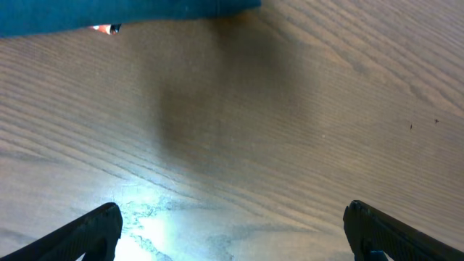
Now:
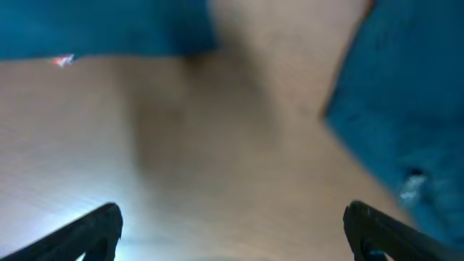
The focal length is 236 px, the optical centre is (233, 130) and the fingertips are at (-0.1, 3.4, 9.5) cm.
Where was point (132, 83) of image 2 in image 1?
[169, 49]
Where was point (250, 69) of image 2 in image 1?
[291, 27]
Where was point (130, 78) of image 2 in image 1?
[167, 44]
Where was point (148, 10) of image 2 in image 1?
out of view
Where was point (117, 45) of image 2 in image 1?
[152, 9]
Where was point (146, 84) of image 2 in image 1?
[182, 50]
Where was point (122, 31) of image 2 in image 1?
out of view
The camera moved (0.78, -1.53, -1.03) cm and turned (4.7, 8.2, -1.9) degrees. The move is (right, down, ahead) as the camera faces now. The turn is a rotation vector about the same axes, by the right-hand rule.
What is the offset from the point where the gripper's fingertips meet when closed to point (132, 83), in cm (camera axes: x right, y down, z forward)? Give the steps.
Match in image 1: (169, 49)
Lens distortion: small
Corrected for the turn = (169, 49) rotated by (-4.7, -8.2, 1.9) degrees = (136, 64)
Shift in y = 64 − 83 = -19 px
Pixels from centre = 64 − 130 = -66 px
Depth = (focal length × move down − pixels from centre × move ahead) ÷ shift = (236 × (-1.53) − (-66) × (-1.03)) ÷ (-19) = (-361.08 − 67.98) ÷ (-19) = -429.06 ÷ (-19) = 22.6 cm
Right of the camera ≈ -9.8 cm
Down from the camera ≈ -4.6 cm
Offset = (right, down, depth) − fingertips = (-9.8, -4.6, 22.6) − (-0.1, 3.4, 9.5) = (-9.7, -8.0, 13.1) cm
Would the fingertips close on that exact spot? no
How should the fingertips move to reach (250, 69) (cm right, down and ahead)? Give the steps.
Match in image 1: (291, 27)
Lens distortion: small
Corrected for the turn = (291, 27) rotated by (-4.7, -8.2, 1.9) degrees = (258, 53)
Shift in y = 53 − 69 = -16 px
Pixels from centre = 53 − 130 = -77 px
Depth = (focal length × move down − pixels from centre × move ahead) ÷ shift = (236 × (-1.53) − (-77) × (-1.03)) ÷ (-16) = (-361.08 − 79.31) ÷ (-16) = -440.39 ÷ (-16) = 27.5 cm
Right of the camera = (x − centre x) × depth ÷ focal length = (250 − 233) × 27.5 ÷ 236 = 2.0 cm
Down from the camera = (y − centre y) × depth ÷ focal length = (69 − 130) × 27.5 ÷ 236 = -7.1 cm
Offset = (right, down, depth) − fingertips = (2.0, -7.1, 27.5) − (-0.1, 3.4, 9.5) = (2.1, -10.5, 18.0) cm
Would the fingertips close on that exact spot? no
